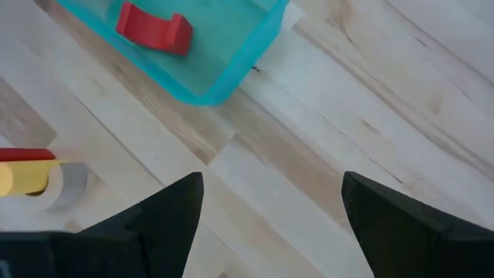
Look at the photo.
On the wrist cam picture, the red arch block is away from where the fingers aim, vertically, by seventy-two millimetres up.
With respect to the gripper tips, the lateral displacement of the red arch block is one hundred four millimetres left.
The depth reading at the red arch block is two hundred thirty-eight millimetres.
